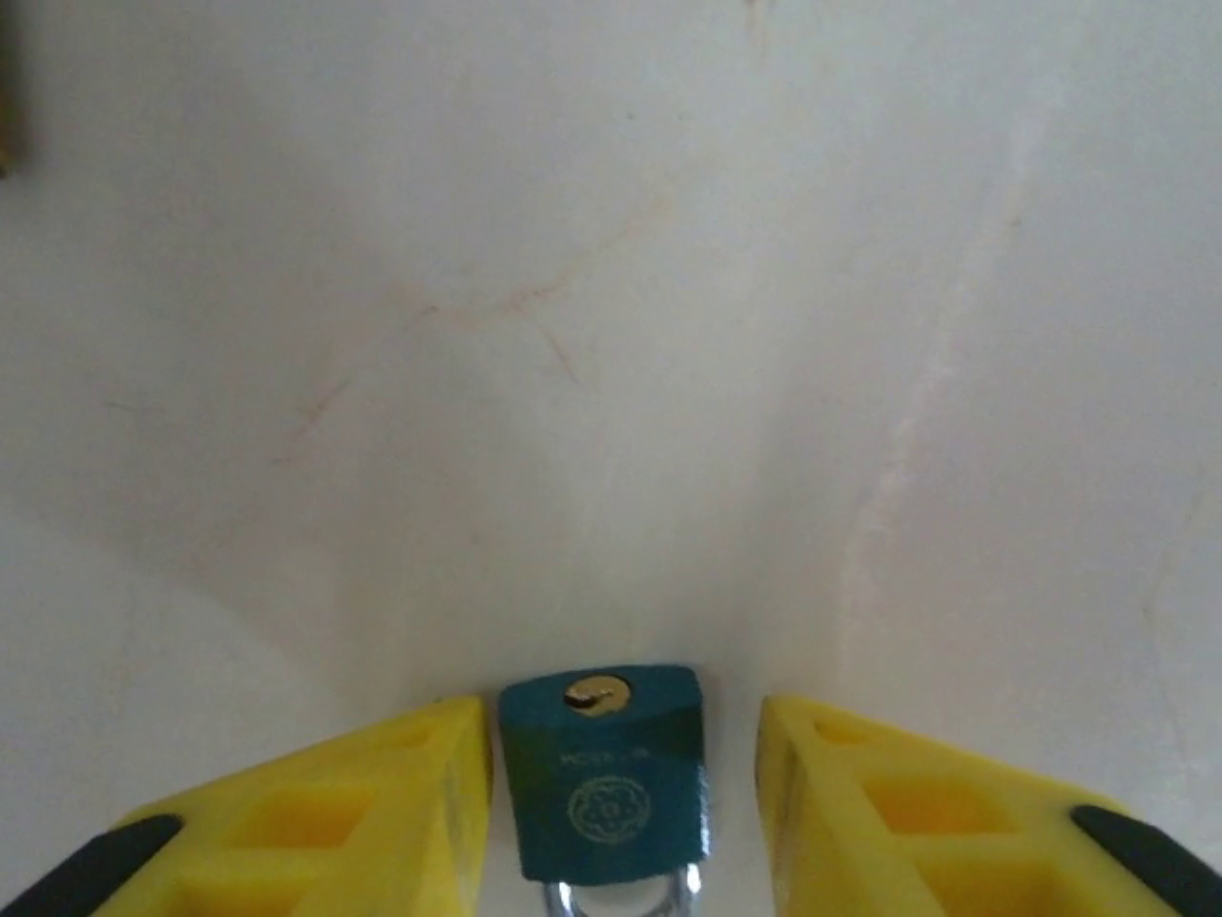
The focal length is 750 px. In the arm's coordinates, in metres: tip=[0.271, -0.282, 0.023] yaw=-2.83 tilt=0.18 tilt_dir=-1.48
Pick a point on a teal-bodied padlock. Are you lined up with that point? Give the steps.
Teal-bodied padlock: pixel (604, 744)
Going straight down, the gripper lands at: (624, 736)
Error right in the image ≈ -0.003 m
Error up in the image ≈ 0.004 m
Image right, in the arm's axes = (cos(yaw), sin(yaw)) = (cos(-2.83), sin(-2.83)) = (-0.952, -0.307)
Image up, in the arm's axes = (-sin(yaw), cos(yaw)) = (0.307, -0.952)
Move = error right × image right + error up × image up = -0.003 × (-0.952, -0.307) + 0.004 × (0.307, -0.952) = (0.004, -0.003) m
Target = tip + move = (0.271, -0.282) + (0.004, -0.003) = (0.275, -0.285) m
Length of the move = √(0.004² + (-0.003)²) = 0.005 m
Lined up (within 0.02 m)? 0.005 < 0.02, so yes
